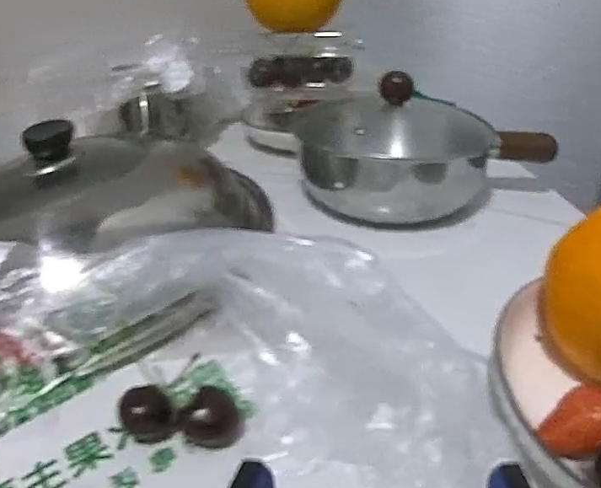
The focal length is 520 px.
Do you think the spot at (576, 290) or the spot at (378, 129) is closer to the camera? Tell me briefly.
The spot at (576, 290) is nearer the lens.
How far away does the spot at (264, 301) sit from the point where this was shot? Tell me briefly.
I'd estimate 249 mm.
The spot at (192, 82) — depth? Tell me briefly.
Approximately 509 mm.
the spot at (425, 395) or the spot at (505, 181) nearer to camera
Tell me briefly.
The spot at (425, 395) is closest.
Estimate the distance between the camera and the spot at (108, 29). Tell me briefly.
Roughly 563 mm.
